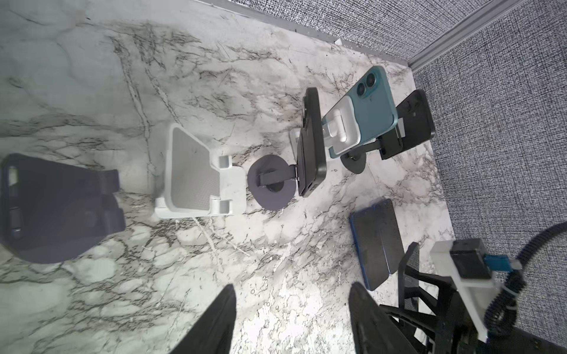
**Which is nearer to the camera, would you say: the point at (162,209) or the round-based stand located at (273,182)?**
point at (162,209)

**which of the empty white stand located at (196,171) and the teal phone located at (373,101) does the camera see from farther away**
teal phone

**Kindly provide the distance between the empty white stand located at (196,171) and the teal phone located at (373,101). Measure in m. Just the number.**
0.209

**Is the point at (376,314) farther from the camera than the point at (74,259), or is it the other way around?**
point at (74,259)

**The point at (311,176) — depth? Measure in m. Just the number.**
0.161

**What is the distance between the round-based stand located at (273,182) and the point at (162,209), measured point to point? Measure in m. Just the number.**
0.139

